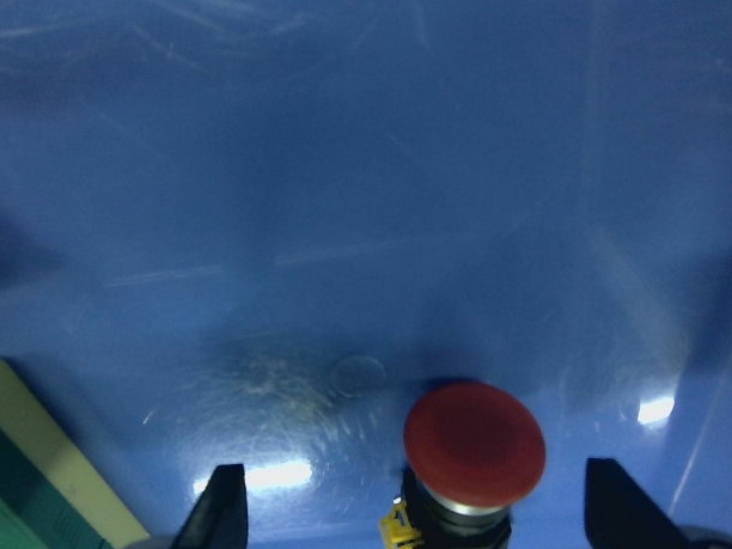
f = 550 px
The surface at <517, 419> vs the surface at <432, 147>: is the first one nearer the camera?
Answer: No.
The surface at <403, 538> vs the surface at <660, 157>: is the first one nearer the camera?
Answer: No.
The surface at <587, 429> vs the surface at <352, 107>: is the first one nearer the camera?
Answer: No.
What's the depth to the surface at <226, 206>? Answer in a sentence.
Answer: The surface at <226, 206> lies at roughly 13.2 centimetres from the camera.
